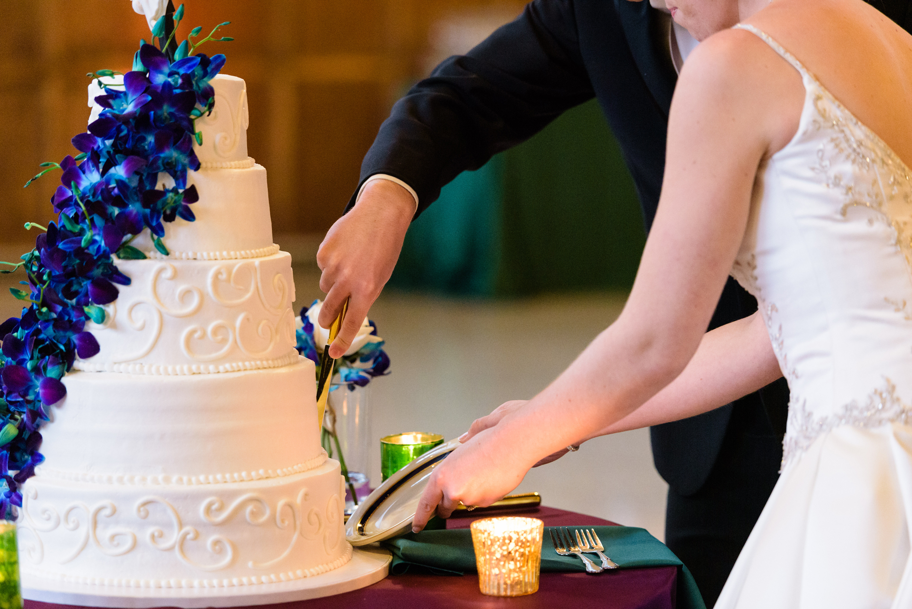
The z-distance from the camera to the glass vase near x=348, y=439 is 6.1 ft.
The estimated depth of the white tiered wedding cake from the camera is 4.9 ft.
In this image, the depth of the gold cake knife near x=327, y=366 is roughly 5.7 ft.
The camera sees the gold rimmed plate near x=395, y=500 at a depth of 5.3 ft.
Between pixel x=683, y=164 and pixel x=327, y=517, the one that comes first in depth is pixel x=683, y=164.
The gold votive candle holder near x=508, y=554 is at a depth of 4.8 ft.
